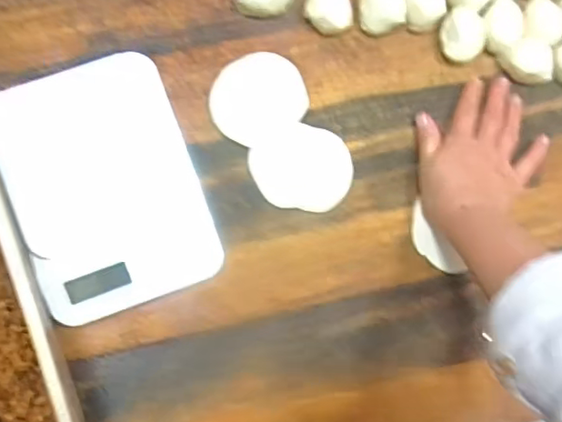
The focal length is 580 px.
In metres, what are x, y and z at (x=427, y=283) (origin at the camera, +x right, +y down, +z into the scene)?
(0.136, 0.067, 0.538)

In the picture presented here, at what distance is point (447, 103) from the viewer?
0.55 metres

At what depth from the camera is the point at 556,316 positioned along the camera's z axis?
1.129ft

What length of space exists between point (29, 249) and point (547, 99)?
495 millimetres

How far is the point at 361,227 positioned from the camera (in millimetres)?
537

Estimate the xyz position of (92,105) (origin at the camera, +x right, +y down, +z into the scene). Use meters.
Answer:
(-0.158, -0.088, 0.487)

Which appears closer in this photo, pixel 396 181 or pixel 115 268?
pixel 115 268

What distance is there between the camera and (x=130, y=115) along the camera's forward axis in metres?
0.49

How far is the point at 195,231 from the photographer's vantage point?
495mm

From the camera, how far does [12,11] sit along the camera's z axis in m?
0.52

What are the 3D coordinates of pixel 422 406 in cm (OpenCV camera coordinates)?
(12.8, 17.7, 52.8)

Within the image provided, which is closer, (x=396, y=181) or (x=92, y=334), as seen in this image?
(x=92, y=334)

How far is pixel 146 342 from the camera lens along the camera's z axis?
508mm

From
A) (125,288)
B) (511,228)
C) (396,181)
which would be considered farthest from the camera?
(396,181)

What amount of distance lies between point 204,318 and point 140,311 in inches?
2.20

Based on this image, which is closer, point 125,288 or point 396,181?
point 125,288

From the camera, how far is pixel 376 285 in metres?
0.54

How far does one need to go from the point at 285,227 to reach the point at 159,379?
0.17 metres

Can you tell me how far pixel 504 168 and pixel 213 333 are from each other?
30.0 centimetres

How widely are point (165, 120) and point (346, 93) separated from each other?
0.17 meters

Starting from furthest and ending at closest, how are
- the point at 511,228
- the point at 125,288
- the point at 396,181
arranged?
the point at 396,181 > the point at 125,288 > the point at 511,228

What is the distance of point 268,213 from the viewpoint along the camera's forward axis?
526 mm

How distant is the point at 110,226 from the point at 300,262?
170mm
